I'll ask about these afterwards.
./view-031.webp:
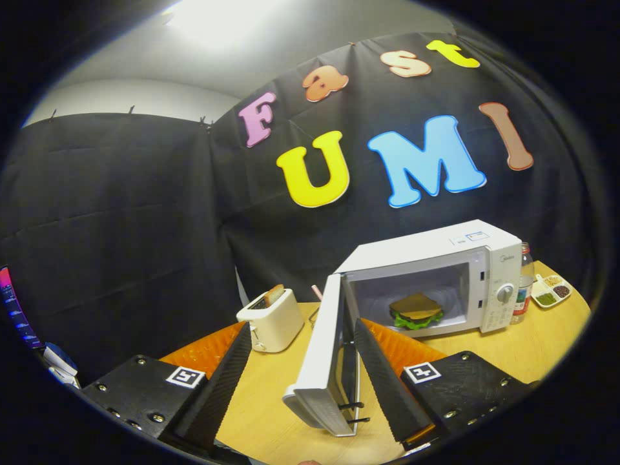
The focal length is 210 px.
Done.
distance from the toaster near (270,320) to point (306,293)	405 millimeters.
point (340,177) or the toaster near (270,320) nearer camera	The toaster near (270,320).
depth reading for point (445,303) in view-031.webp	419 millimeters.
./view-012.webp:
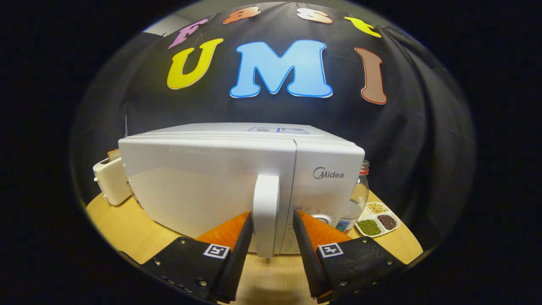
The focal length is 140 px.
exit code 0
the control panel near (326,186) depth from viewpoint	121 millimeters.
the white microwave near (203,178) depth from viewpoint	123 millimeters.
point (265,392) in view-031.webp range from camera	339 millimeters.
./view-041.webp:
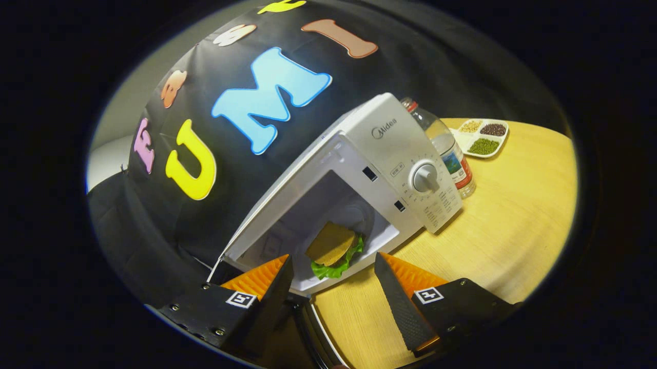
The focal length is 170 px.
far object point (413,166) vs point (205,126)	Point (205,126).
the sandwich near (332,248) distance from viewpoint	277 millimeters.
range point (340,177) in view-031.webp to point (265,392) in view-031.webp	802 millimeters.
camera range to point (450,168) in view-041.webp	202 millimeters.
